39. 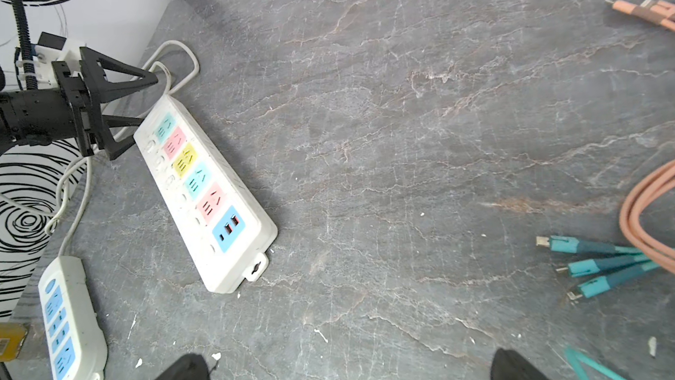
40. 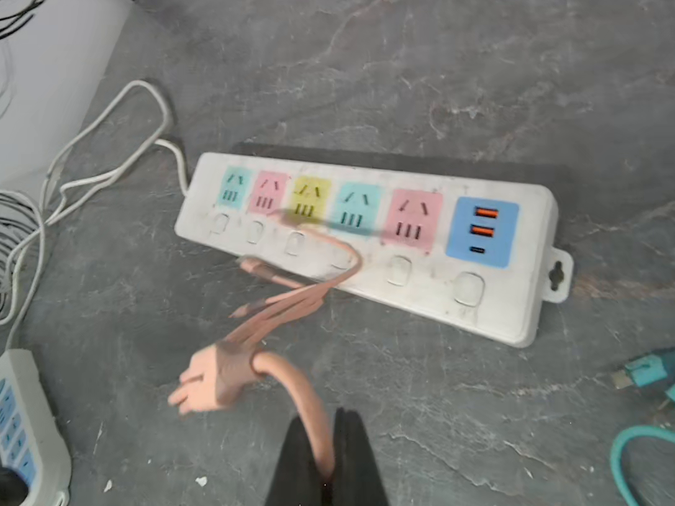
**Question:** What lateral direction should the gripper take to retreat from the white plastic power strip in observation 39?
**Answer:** Right

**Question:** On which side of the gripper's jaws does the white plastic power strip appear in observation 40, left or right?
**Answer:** Right

